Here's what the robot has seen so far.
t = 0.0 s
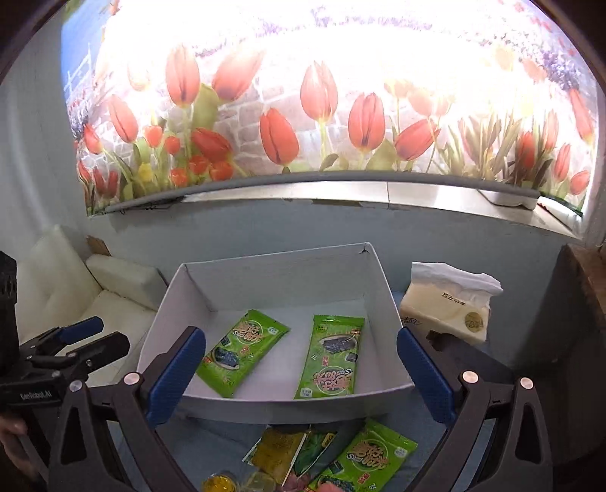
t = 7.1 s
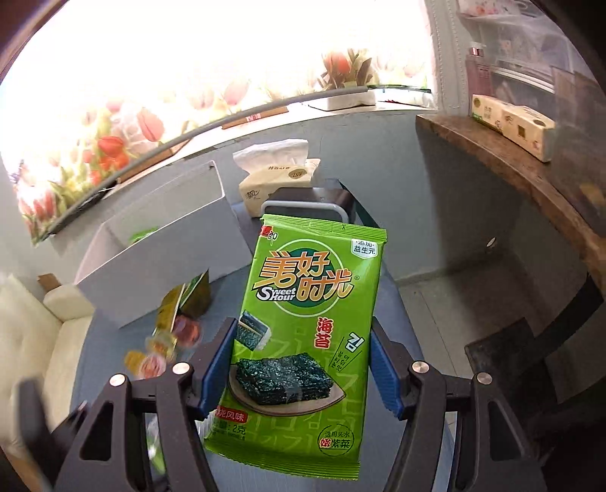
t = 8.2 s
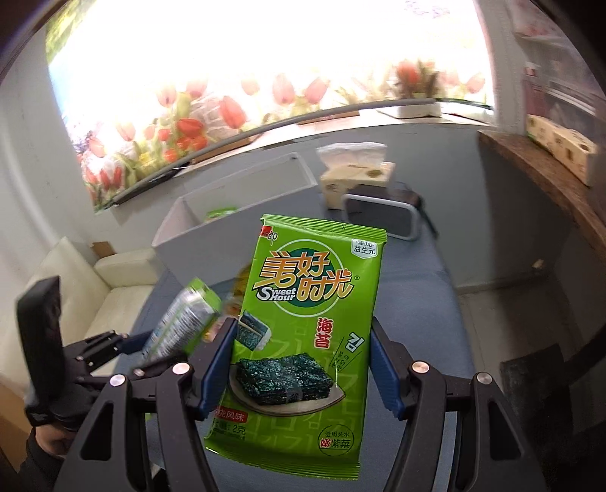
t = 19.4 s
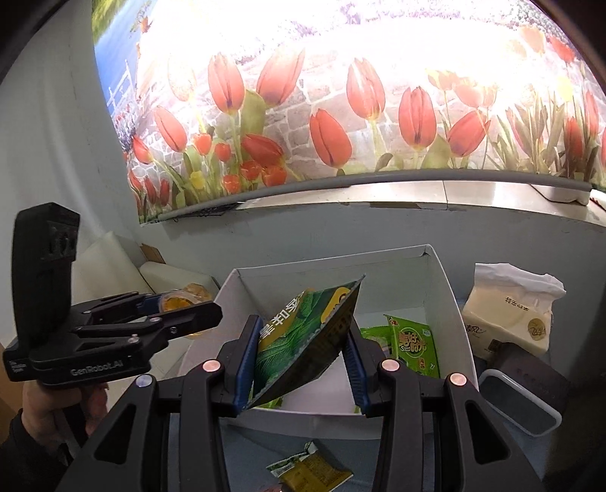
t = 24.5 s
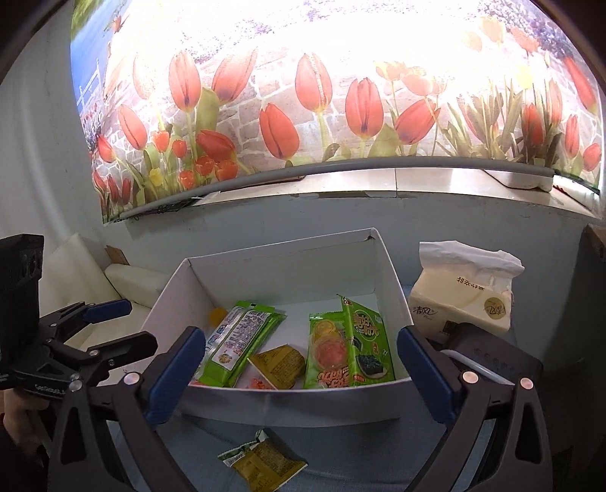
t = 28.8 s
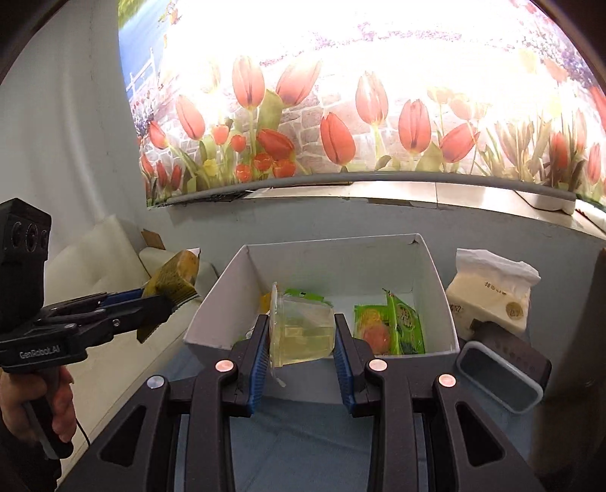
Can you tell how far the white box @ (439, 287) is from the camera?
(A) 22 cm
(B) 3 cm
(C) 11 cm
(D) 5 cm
(A) 22 cm
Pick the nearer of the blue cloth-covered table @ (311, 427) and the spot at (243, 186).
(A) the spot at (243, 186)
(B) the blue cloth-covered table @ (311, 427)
(B) the blue cloth-covered table @ (311, 427)
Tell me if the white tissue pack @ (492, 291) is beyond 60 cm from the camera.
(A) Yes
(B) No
(B) No
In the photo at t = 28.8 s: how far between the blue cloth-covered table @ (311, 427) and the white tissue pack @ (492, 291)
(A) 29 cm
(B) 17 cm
(A) 29 cm
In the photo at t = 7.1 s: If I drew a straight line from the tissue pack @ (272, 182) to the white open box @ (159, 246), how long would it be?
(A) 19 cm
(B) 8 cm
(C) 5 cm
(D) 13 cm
(A) 19 cm
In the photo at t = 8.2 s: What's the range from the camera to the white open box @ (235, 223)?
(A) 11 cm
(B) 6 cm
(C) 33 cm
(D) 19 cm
(C) 33 cm
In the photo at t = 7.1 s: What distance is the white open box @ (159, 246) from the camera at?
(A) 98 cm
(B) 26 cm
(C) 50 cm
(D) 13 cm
(B) 26 cm
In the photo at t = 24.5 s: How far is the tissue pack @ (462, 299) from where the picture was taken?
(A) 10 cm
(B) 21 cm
(B) 21 cm
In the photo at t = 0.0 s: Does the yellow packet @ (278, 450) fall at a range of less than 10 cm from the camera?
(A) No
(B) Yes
(A) No
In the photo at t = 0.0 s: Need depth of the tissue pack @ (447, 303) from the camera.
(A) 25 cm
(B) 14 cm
(A) 25 cm
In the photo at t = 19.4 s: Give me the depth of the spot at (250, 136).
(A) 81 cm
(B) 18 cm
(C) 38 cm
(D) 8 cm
(C) 38 cm
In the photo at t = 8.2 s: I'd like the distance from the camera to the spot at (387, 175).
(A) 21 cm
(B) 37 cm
(B) 37 cm
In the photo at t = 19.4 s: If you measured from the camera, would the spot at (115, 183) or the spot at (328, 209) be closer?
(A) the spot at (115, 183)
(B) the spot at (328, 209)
(B) the spot at (328, 209)
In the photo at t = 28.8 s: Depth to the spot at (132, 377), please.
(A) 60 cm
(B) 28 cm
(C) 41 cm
(A) 60 cm
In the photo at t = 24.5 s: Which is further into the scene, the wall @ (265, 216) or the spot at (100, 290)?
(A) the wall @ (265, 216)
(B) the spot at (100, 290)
(B) the spot at (100, 290)
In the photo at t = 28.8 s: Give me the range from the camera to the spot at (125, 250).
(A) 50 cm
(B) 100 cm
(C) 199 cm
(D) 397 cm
(B) 100 cm
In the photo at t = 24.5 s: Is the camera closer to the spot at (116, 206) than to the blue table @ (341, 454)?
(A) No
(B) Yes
(A) No
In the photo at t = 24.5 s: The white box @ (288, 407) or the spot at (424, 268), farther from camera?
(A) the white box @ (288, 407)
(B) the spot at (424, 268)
(B) the spot at (424, 268)
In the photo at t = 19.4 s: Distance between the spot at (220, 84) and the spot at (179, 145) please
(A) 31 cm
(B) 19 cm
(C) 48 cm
(B) 19 cm
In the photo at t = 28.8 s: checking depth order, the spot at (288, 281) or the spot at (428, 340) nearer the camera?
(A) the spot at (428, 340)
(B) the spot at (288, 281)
(A) the spot at (428, 340)
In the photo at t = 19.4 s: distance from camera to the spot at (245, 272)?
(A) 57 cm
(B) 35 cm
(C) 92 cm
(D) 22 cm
(B) 35 cm
